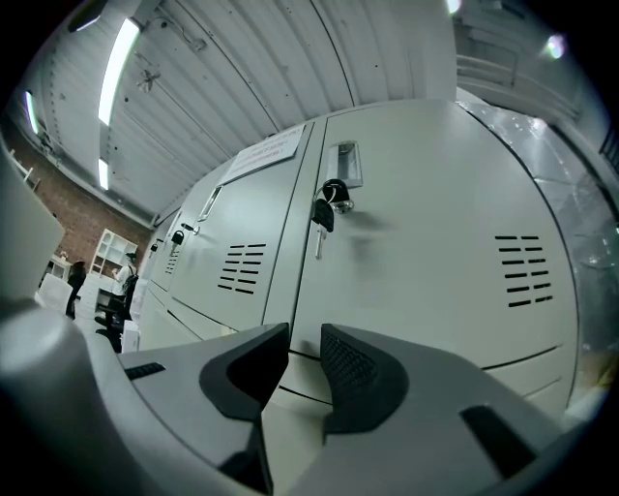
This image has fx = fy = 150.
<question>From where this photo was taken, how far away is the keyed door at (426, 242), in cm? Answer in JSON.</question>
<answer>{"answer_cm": 9.5}</answer>
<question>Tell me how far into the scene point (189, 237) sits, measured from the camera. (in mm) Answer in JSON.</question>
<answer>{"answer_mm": 282}</answer>
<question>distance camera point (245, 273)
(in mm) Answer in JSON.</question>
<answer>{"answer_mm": 158}</answer>
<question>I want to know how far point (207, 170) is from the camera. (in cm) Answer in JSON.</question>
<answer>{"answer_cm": 170.5}</answer>
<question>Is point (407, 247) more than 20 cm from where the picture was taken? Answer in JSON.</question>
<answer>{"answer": false}</answer>
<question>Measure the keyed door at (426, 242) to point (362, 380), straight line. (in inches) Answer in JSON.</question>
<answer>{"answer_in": 4.1}</answer>
